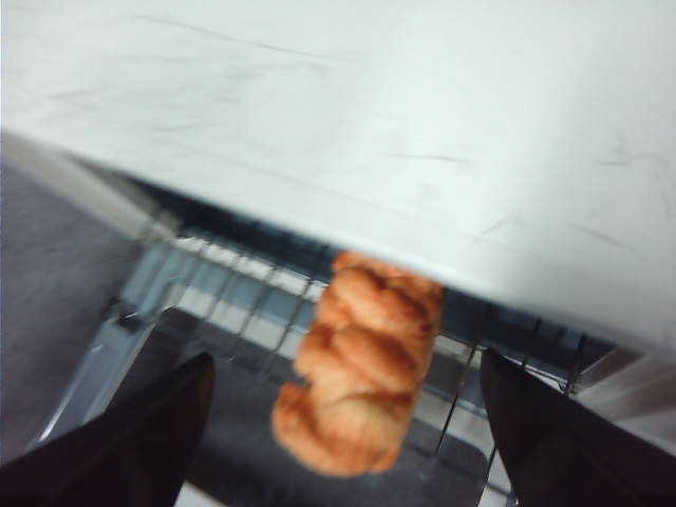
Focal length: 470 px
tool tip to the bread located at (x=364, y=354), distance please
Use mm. 65
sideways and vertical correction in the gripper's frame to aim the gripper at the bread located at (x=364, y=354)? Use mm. 6 to the right, 33 down
